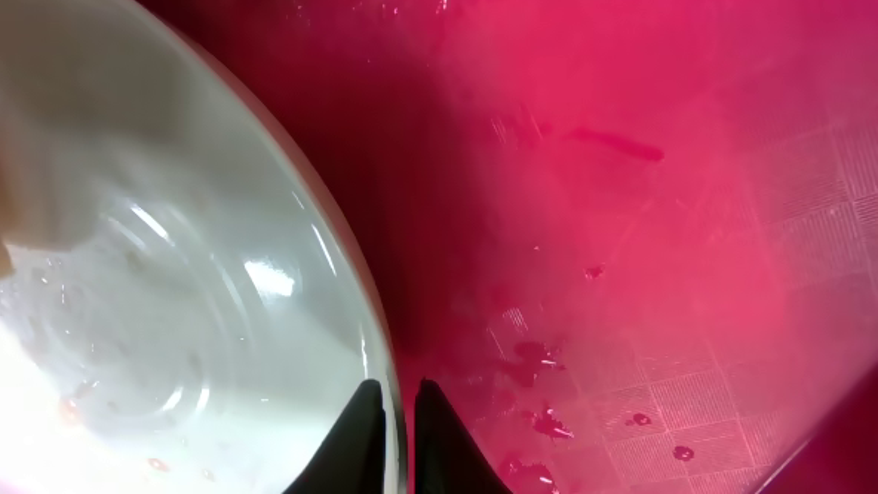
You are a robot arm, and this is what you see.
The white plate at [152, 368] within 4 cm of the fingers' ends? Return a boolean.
False
